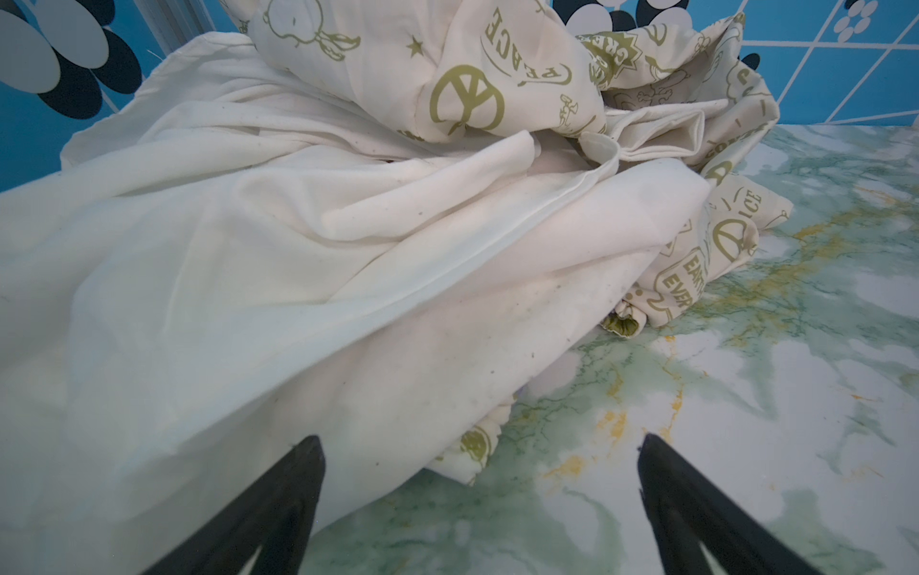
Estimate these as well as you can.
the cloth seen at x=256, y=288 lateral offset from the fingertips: 0.081 m left
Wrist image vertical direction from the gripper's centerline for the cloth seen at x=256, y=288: up
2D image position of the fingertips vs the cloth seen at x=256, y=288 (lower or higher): lower
